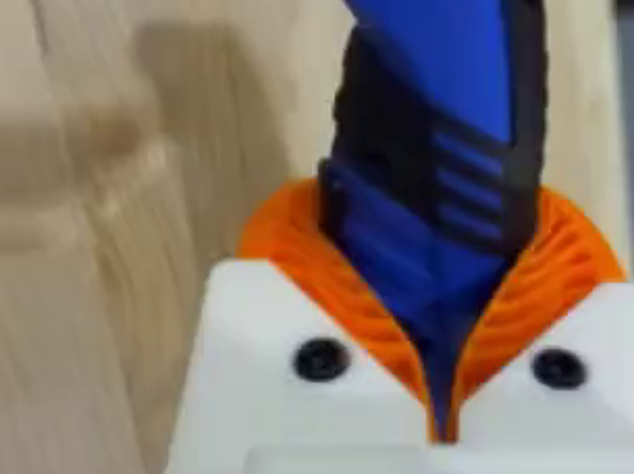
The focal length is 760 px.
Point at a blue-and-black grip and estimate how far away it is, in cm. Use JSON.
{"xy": [429, 113], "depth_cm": 14.7}
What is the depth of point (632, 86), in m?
1.490
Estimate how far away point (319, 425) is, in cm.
9.7
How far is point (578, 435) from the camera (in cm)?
11.3
